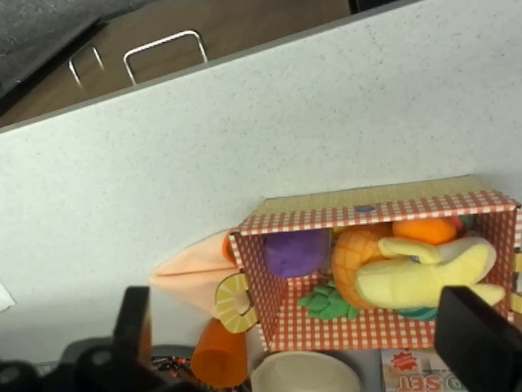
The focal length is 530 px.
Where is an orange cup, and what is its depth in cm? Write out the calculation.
Pixel: (221, 356)
Edges: (197, 345), (246, 368)
Span in the image = √((246 - 197)² + (368 - 345)²) = 54 px
Real span ≈ 7.5 cm
Depth = focal length · real span / span in the image = 530 · 7.5 / 54 = 73.6 cm
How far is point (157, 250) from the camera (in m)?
0.725
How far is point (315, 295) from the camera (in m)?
0.653
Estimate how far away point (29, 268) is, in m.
0.799
